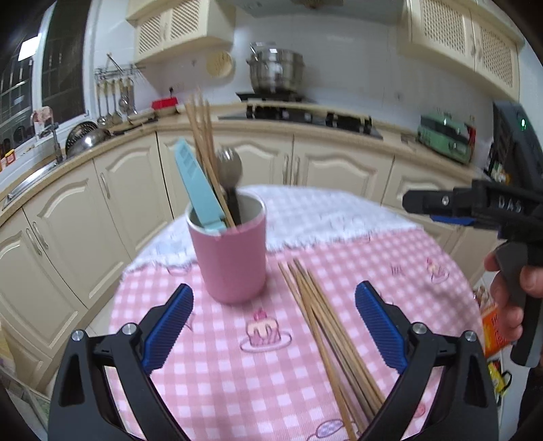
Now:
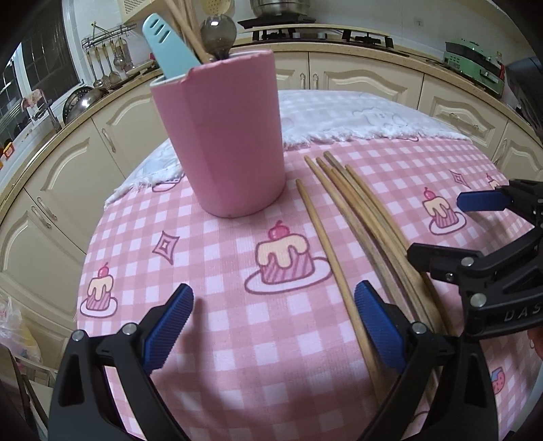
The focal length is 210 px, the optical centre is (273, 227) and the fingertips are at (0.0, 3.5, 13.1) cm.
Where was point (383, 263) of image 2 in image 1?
[323, 336]
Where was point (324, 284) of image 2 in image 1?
[286, 347]
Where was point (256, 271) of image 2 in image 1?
[246, 339]
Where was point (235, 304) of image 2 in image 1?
[235, 357]
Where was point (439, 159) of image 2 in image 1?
[383, 255]
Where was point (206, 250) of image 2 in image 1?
[214, 323]
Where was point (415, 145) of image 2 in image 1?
[366, 245]
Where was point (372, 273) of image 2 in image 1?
[314, 342]
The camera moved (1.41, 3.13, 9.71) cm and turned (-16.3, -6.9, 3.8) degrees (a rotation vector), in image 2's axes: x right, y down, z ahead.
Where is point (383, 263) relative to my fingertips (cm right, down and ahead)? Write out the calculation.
Match in image 1: (323, 336)
Lens distortion: large, but it has little effect on this depth
With the camera's turn undone = (323, 336) rotated by (16.3, 6.9, -3.8) degrees = (349, 267)
Disparity in x = 349 − 383 = -34 px
Pixels from centre = 349 − 273 = 76 px
Depth = (focal length × move right − pixels from centre × move ahead) ÷ disparity = (210 × 1.41 − 76 × 9.71) ÷ (-34) = (296.1 − 737.96) ÷ (-34) = -441.86 ÷ (-34) = 13.0 cm
Right of the camera ≈ 7.7 cm
Down from the camera ≈ 2.5 cm
Offset = (right, down, depth) − fingertips = (7.7, 2.5, 13.0) − (0.0, 3.5, 13.1) = (7.7, -1.0, -0.1) cm
If I closed now, would that point be between the fingertips? no
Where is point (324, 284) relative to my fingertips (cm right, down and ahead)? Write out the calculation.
Match in image 1: (286, 347)
Lens distortion: too large to triangulate
Depth by eye ≈ 11.9 cm
Right of the camera ≈ 3.0 cm
Down from the camera ≈ 3.4 cm
Offset = (right, down, depth) − fingertips = (3.0, 3.4, 11.9) − (0.0, 3.5, 13.1) = (3.0, -0.1, -1.2) cm
If I closed now, would that point be between the fingertips? maybe
